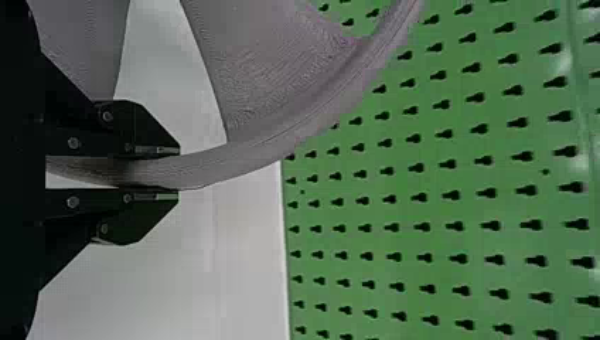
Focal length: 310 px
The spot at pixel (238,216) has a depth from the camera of 53 cm.
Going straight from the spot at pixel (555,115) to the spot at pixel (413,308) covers 36 cm.
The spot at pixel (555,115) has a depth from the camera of 43 cm.
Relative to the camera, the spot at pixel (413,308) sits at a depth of 50 cm.
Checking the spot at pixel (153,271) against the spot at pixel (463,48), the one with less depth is the spot at pixel (153,271).
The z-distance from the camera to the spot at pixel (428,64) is 52 cm.
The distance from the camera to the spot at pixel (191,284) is 43 cm.
